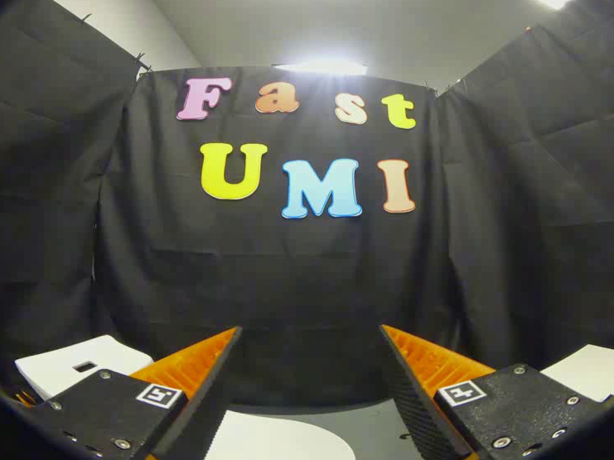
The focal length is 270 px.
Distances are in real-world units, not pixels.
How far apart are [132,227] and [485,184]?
1.59 metres

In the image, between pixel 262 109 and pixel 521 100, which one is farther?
pixel 262 109

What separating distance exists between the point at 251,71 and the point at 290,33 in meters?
1.52

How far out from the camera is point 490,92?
91.2 centimetres

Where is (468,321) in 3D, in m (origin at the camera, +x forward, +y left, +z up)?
(0.882, -0.631, -0.426)

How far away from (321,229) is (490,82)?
118.2 centimetres

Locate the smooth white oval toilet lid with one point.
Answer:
(276, 458)

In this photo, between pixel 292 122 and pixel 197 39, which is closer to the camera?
pixel 292 122

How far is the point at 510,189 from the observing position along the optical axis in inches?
32.75

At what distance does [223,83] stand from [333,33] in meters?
1.75

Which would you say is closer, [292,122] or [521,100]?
[521,100]

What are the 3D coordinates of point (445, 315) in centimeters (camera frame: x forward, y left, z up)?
(102.7, -59.9, -43.9)

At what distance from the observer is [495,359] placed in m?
0.71

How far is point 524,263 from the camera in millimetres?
722

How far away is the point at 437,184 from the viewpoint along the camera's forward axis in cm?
116.8

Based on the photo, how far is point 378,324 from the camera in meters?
1.09

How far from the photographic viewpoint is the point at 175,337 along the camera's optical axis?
1.02 m

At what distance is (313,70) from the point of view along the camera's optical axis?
1358 mm

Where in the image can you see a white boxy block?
(80, 367)
